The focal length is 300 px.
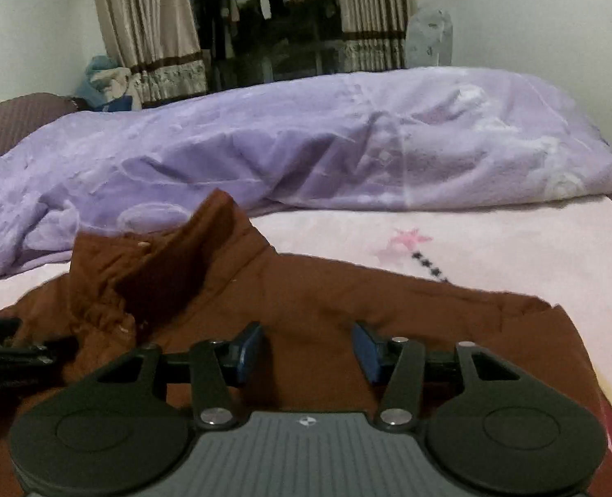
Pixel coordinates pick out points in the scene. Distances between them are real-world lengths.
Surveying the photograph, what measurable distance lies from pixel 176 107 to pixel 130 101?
5.575 ft

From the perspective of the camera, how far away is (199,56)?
174.4 centimetres

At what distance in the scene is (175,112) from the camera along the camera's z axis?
1.605ft

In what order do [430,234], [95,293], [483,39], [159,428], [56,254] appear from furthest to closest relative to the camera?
[483,39] > [56,254] > [430,234] > [95,293] > [159,428]

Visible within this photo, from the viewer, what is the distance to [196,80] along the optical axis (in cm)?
180.8

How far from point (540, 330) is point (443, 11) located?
7.558 feet

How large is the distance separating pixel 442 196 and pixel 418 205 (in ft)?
0.08

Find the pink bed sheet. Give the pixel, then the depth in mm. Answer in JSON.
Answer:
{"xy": [490, 243], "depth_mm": 214}

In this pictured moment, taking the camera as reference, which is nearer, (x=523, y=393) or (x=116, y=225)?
(x=523, y=393)

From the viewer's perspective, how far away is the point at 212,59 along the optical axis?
2.43 meters

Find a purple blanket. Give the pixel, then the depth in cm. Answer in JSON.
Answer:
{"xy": [305, 145], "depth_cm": 27.5}

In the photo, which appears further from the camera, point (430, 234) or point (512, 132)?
point (512, 132)

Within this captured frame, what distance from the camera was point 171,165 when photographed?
306 mm

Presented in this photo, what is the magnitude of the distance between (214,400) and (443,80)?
0.54 meters

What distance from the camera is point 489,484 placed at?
1.24 inches

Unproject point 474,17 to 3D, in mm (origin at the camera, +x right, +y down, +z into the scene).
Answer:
(988, -1380, 1210)

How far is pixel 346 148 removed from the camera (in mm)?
270

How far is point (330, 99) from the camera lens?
1.295 ft

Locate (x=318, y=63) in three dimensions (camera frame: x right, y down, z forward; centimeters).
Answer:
(12.0, -191.3, 274.2)
